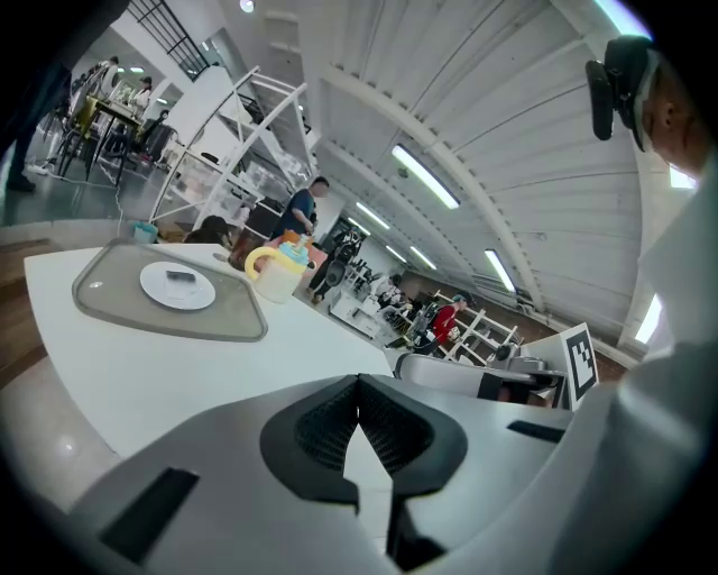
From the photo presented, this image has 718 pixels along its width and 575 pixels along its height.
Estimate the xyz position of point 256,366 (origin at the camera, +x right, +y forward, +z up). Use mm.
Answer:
(-169, 232, -128)

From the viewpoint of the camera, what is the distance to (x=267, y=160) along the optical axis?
1510 millimetres

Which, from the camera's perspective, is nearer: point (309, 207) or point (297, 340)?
point (297, 340)

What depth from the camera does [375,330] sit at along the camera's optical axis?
2.895 meters

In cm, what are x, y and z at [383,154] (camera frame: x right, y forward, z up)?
(36.5, 240.2, 223.8)

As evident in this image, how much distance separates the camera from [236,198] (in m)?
1.245

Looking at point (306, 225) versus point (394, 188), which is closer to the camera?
point (306, 225)

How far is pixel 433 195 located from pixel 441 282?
8.093 ft

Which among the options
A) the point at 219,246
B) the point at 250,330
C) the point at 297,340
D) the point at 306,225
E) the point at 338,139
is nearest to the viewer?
the point at 250,330

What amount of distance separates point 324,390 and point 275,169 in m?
2.432

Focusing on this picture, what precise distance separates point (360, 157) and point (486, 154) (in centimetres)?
233.5

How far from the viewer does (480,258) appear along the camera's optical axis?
10.298 ft

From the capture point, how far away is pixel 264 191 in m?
1.757

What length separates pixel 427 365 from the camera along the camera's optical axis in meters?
0.106

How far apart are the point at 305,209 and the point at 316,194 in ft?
1.169

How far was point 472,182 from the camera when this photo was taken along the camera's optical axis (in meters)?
1.669

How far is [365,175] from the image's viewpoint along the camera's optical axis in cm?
302.3

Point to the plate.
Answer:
(168, 291)
